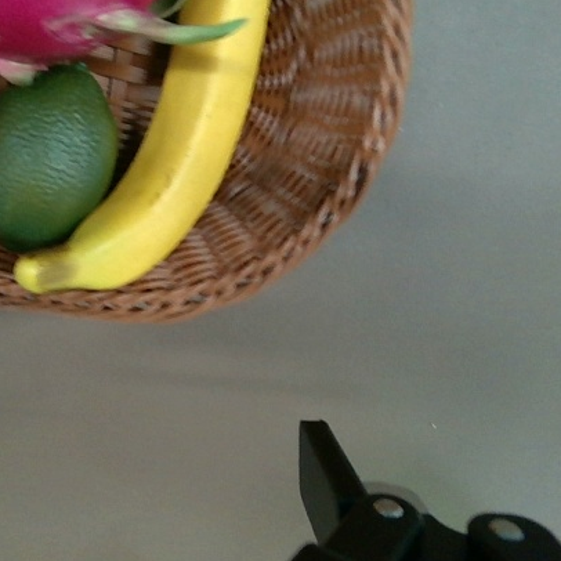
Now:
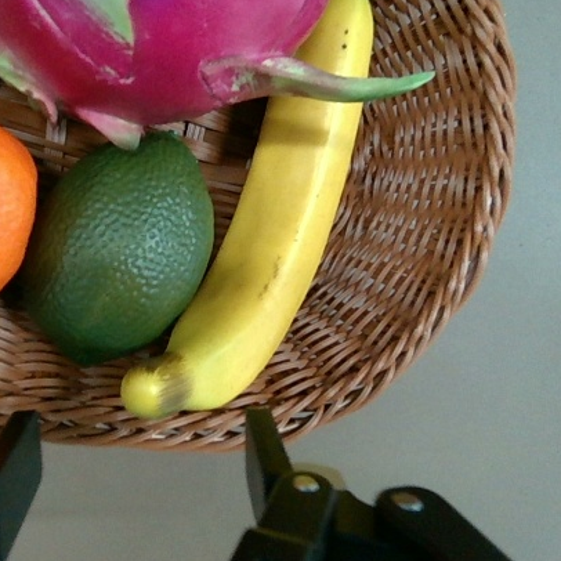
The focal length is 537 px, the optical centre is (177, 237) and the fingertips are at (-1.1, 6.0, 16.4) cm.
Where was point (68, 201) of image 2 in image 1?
out of view
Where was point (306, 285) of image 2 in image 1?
[206, 192]
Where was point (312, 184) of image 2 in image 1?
[204, 107]
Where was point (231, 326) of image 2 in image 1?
[118, 226]
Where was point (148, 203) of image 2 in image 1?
[42, 129]
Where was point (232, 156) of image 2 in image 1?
[158, 77]
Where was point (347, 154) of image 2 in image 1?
[243, 76]
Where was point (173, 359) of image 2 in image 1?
[61, 250]
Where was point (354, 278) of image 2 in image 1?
[271, 182]
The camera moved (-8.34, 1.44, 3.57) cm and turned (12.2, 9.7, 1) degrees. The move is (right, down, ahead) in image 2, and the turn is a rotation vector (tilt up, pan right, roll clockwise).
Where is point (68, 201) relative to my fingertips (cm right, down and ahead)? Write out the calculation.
In image 1: out of view, so can't triangulate
Estimated depth: about 17.7 cm
Right of the camera = (x - centre x) * depth / focal length = (68 - 177) * 17.7 / 537 = -3.6 cm
Down from the camera = (y - centre y) * depth / focal length = (201 - 237) * 17.7 / 537 = -1.2 cm
Offset = (right, down, depth) - fingertips = (-3.6, -1.2, 17.7) - (-1.1, 6.0, 16.4) = (-2.5, -7.2, 1.3) cm
Between the fingers? no
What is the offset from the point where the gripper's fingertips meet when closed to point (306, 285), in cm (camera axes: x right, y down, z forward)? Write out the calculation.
In image 1: (206, 192)
Lens distortion: small
Without the rotation = (206, 192) rotated by (-12.2, -9.7, -1) degrees = (115, 307)
Shift in x = 115 - 306 = -191 px
Pixels from centre = 115 - 177 = -62 px
Depth = (focal length * move right - pixels from centre * move ahead) / shift = (537 * (-8.34) - (-62) * 3.57) / (-191) = (-4478.58 - (-221.34)) / (-191) = -4257.24 / (-191) = 22.3 cm
Right of the camera = (x - centre x) * depth / focal length = (306 - 177) * 22.3 / 537 = 5.4 cm
Down from the camera = (y - centre y) * depth / focal length = (285 - 237) * 22.3 / 537 = 2.0 cm
Offset = (right, down, depth) - fingertips = (5.4, 2.0, 22.3) - (-1.1, 6.0, 16.4) = (6.5, -4.0, 5.9) cm
Between the fingers? no
